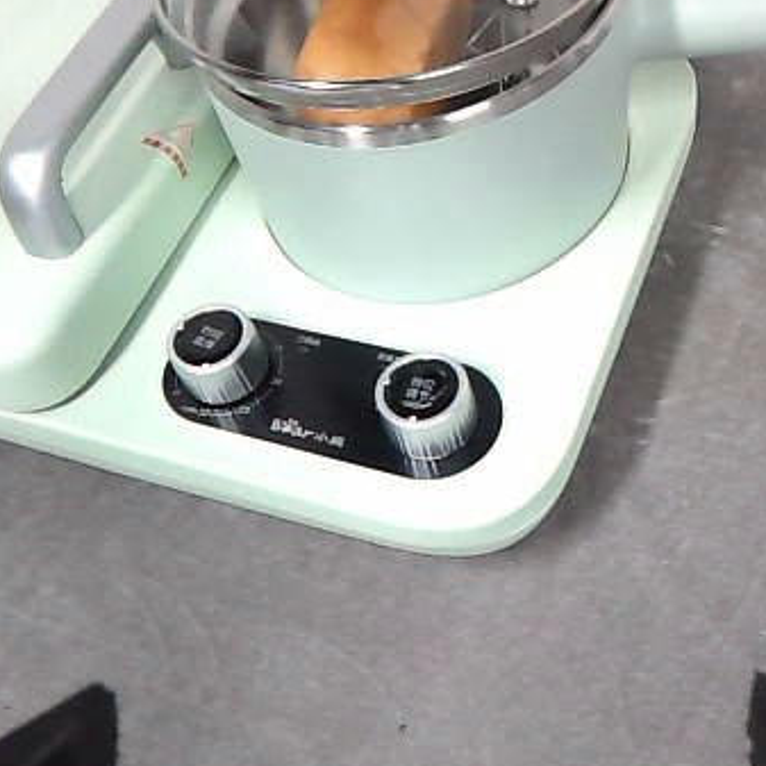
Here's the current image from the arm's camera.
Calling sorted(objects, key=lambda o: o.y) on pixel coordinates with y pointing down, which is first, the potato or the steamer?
The potato.

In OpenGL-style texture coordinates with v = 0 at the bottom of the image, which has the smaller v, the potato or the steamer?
The steamer.

